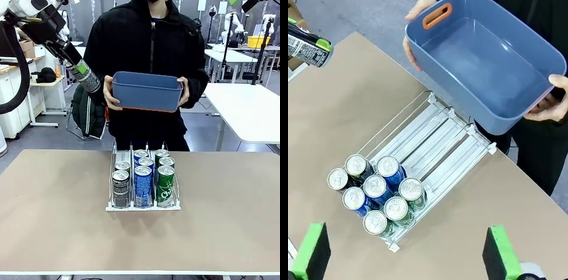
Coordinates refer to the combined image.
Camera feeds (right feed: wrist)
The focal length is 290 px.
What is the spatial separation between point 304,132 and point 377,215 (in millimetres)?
423

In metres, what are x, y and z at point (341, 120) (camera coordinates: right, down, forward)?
(-0.262, -0.060, 0.856)

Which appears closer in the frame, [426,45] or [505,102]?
[505,102]

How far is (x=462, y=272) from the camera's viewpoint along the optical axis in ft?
2.159

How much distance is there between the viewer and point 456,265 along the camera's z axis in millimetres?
666

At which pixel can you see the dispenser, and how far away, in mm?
(448, 140), 795 mm

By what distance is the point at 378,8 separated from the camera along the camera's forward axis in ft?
7.369

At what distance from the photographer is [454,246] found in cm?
68.6

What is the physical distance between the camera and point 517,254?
26.10 inches

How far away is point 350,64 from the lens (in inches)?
36.91

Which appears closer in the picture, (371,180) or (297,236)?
(371,180)

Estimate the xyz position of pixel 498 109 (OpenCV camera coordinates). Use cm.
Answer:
(14.2, -6.0, 57.5)

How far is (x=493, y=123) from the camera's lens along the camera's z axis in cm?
50.8

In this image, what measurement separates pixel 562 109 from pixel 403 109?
0.471 meters

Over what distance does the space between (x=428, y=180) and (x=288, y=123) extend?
496mm

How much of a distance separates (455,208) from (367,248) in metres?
0.250

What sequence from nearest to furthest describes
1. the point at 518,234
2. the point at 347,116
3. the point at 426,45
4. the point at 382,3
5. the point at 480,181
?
the point at 426,45 → the point at 518,234 → the point at 480,181 → the point at 347,116 → the point at 382,3

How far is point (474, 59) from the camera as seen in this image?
2.021 feet
